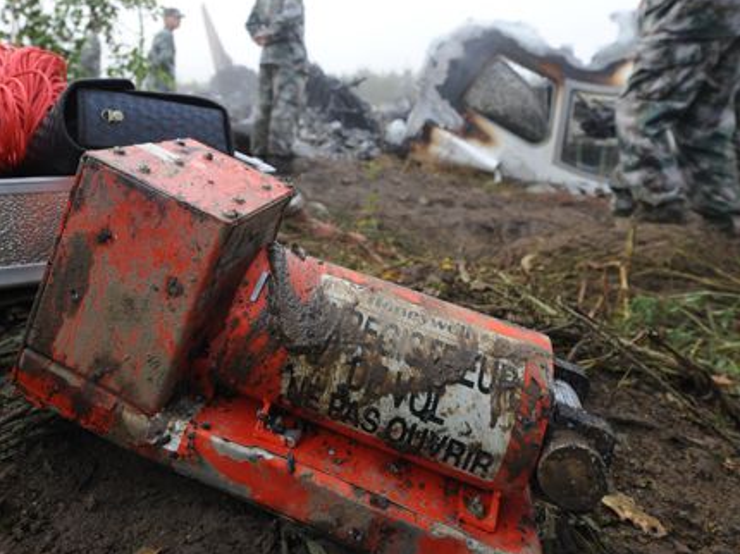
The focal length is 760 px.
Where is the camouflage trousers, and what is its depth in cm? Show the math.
Pixel: (682, 126)
Endpoints: (670, 202), (694, 42)
Size in the image = √((694 − 670)² + (202 − 42)²) = 162 px
True size ≈ 74.8 cm
Distance = focal length × true size / size in the image = 760 × 74.8 / 162 = 350.9 cm
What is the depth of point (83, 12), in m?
3.54
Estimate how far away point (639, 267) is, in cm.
318.2
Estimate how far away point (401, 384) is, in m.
1.68
